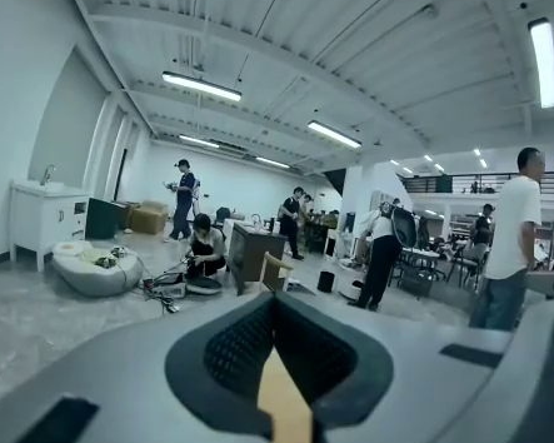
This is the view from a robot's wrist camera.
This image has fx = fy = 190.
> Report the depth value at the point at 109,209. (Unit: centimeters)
roughly 229.7 cm
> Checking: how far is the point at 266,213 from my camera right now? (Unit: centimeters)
roughly 523.6 cm
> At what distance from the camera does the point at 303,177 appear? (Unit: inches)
roughly 215.6 in
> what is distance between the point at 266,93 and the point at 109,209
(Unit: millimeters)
roughly 3126 mm
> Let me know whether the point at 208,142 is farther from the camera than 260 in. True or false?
false
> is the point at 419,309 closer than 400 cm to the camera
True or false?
true
